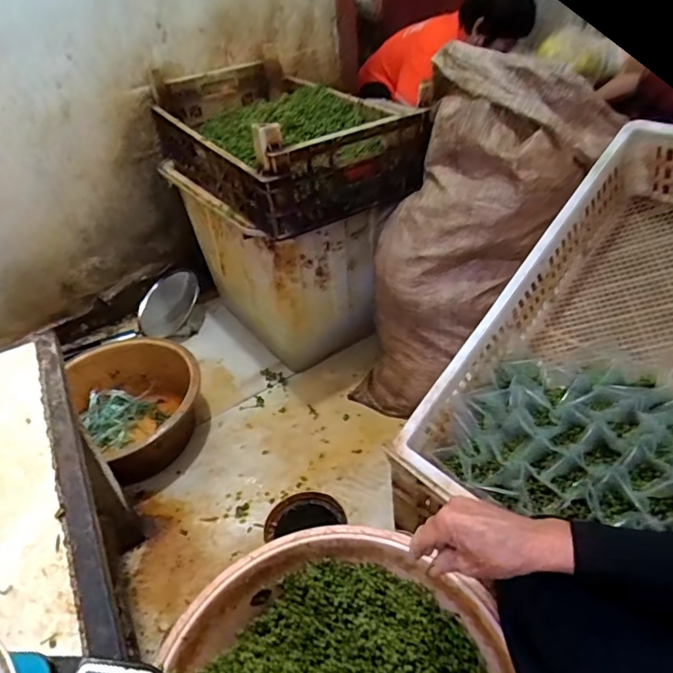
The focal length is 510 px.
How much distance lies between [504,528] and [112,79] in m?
1.290

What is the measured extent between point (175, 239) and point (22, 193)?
1.278 feet

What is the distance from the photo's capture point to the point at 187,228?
4.679 ft

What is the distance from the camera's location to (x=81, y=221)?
4.315 ft

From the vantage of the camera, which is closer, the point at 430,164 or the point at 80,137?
the point at 430,164

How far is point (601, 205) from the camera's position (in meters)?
0.848

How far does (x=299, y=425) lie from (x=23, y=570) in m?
0.726

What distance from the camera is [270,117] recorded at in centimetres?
105.6

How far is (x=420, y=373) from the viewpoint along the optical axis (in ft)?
3.595

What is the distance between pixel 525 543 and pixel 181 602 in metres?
0.702

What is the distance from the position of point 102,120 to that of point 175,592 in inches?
42.39

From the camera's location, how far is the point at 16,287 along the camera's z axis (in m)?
1.301

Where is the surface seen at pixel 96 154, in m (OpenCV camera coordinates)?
(-0.599, -0.454, 1.264)

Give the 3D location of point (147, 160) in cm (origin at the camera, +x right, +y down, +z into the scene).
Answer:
(-51.0, -47.7, 137.1)

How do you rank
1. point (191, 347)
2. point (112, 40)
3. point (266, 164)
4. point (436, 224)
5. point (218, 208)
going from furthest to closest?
point (191, 347), point (112, 40), point (218, 208), point (436, 224), point (266, 164)

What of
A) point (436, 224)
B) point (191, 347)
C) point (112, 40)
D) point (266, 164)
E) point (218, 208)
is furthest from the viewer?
point (191, 347)

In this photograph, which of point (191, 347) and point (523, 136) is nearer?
point (523, 136)

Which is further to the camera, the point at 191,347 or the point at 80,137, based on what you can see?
the point at 191,347

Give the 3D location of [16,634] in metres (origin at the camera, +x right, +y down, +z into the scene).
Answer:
(-0.270, 0.251, 0.427)

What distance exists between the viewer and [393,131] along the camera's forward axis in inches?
36.84

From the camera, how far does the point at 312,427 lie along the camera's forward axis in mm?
1158

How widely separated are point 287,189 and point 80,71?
2.246ft

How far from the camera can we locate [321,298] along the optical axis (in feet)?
3.929
